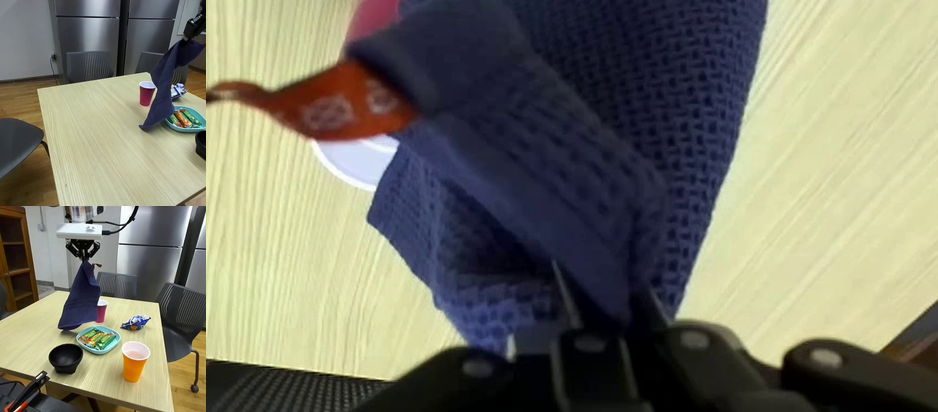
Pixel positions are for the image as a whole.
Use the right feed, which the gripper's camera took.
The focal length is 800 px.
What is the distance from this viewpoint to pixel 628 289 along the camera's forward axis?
14.8cm

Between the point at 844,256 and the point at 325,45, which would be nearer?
the point at 325,45

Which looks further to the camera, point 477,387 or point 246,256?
point 246,256

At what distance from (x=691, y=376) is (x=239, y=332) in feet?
2.322

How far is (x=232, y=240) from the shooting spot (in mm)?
642

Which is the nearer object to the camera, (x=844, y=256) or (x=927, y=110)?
(x=927, y=110)

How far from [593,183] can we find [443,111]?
32mm

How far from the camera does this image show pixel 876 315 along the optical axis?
2.665 feet

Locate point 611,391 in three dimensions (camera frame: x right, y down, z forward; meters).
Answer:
(0.005, 0.026, 0.113)

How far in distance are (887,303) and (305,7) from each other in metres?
0.591

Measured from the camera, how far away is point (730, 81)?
0.188 meters

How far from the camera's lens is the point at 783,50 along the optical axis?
571 millimetres

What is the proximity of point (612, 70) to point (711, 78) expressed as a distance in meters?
0.022

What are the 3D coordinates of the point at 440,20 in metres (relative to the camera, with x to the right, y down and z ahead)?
(-0.026, -0.037, 0.159)

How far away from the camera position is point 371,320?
0.739 meters

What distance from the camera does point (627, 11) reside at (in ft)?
0.608

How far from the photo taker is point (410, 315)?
2.426 feet
